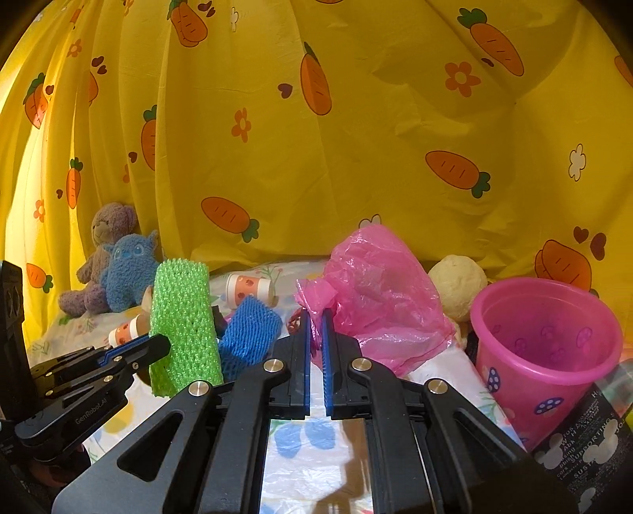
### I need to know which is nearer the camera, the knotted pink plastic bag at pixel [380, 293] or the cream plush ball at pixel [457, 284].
The knotted pink plastic bag

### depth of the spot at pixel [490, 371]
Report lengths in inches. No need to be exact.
8 in

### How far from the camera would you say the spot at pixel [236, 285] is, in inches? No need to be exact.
17 in

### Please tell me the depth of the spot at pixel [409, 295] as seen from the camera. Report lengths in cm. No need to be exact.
14 cm

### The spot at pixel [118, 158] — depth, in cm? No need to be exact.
54 cm

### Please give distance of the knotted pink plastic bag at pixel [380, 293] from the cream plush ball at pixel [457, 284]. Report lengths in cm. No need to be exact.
36 cm

